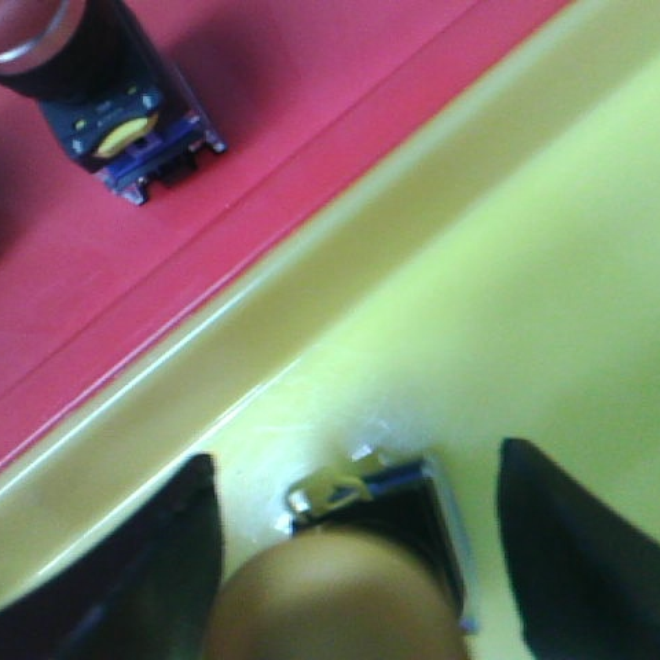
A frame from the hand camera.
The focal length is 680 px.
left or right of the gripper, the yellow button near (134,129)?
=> It's left for the yellow button near (134,129).
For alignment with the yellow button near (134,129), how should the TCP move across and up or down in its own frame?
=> Go 5.2 cm to the left and 5.6 cm up.
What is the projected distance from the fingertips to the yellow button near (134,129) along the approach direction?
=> The yellow button near (134,129): 5.9 cm.
